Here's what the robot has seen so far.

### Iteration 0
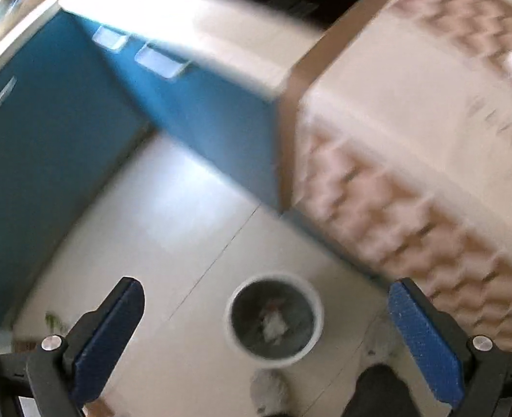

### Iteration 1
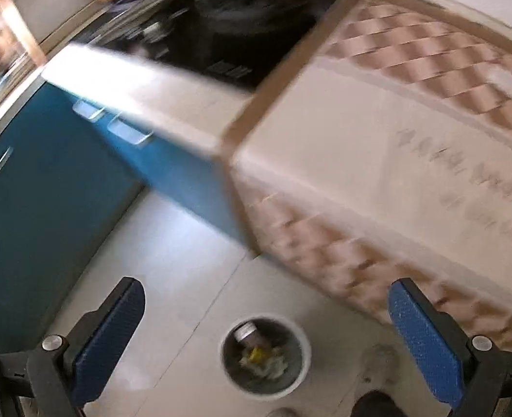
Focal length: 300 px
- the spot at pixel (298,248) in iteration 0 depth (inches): 39.6
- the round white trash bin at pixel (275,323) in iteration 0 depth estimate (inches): 33.2
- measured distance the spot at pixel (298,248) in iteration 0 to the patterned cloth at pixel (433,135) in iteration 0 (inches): 30.1
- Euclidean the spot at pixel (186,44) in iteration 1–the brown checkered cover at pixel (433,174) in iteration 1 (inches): 18.4
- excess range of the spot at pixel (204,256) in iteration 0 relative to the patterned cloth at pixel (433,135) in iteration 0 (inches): 29.4
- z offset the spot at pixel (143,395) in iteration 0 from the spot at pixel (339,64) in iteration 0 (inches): 21.7
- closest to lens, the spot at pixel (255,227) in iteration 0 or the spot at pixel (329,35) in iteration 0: spot at pixel (329,35) in iteration 0
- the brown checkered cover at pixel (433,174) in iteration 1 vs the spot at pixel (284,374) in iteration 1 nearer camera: brown checkered cover at pixel (433,174) in iteration 1
